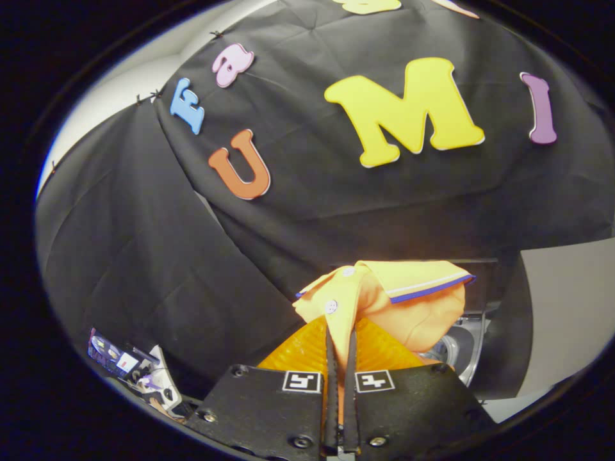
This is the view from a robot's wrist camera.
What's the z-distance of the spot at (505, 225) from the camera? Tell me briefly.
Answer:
The depth of the spot at (505, 225) is 465 mm.
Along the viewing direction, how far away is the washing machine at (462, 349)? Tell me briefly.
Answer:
The depth of the washing machine at (462, 349) is 296 mm.
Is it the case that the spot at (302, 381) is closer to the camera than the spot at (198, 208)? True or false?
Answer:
True
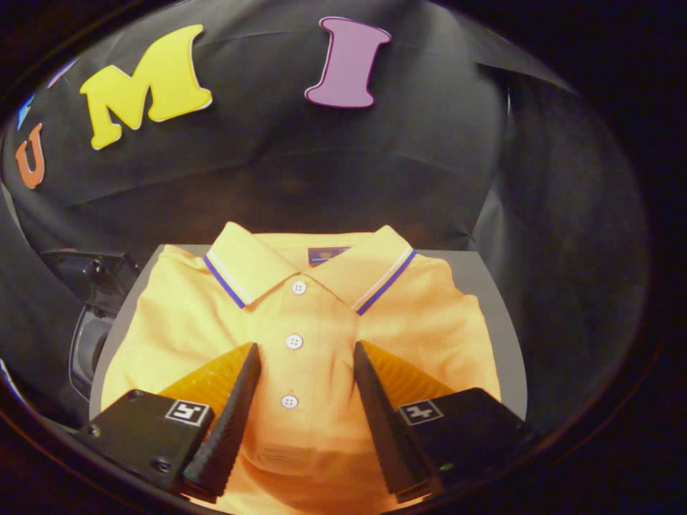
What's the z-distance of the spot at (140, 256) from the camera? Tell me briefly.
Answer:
The depth of the spot at (140, 256) is 593 mm.
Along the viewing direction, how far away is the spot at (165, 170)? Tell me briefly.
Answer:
The depth of the spot at (165, 170) is 383 mm.
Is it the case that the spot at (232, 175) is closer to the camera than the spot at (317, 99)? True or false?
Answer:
False
